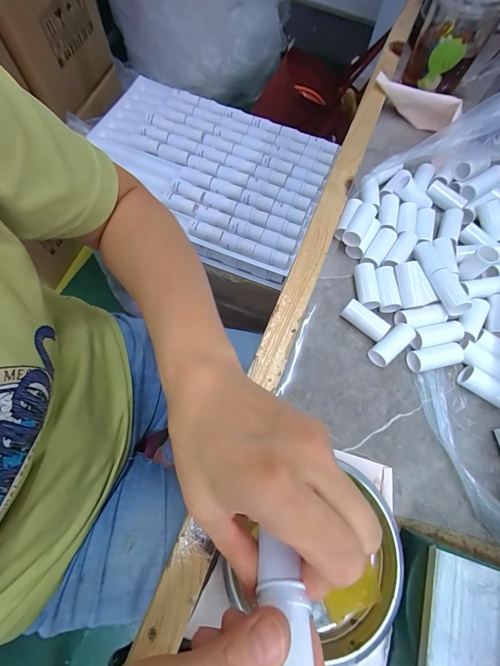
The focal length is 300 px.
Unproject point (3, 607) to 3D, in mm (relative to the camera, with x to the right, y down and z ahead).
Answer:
(-219, 244, 268)

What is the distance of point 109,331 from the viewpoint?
1.247 feet

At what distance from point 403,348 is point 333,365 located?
6.9 centimetres

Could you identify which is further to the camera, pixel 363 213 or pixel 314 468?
pixel 363 213

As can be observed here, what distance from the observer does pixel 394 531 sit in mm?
230

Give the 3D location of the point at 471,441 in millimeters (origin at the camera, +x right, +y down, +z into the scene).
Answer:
(203, 99, 276)

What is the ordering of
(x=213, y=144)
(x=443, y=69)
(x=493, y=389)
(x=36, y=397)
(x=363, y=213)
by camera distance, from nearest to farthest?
1. (x=36, y=397)
2. (x=493, y=389)
3. (x=363, y=213)
4. (x=443, y=69)
5. (x=213, y=144)

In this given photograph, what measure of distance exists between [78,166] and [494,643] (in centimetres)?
42.2

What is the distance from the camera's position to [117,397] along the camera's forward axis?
341mm

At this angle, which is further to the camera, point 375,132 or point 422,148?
point 375,132

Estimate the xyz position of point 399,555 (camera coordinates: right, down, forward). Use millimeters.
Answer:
(112, 167, 225)

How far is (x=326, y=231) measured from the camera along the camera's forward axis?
317 mm

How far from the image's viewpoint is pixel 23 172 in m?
0.193

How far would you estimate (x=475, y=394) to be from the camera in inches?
11.39

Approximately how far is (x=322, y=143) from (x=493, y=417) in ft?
1.701

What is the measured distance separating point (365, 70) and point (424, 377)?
72.6 cm

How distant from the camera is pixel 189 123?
561 millimetres

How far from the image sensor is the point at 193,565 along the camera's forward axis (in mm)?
215

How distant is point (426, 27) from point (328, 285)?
39.3 centimetres

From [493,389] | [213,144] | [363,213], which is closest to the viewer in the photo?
[493,389]

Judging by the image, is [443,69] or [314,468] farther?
[443,69]

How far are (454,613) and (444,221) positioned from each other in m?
0.369

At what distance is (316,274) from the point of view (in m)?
0.305
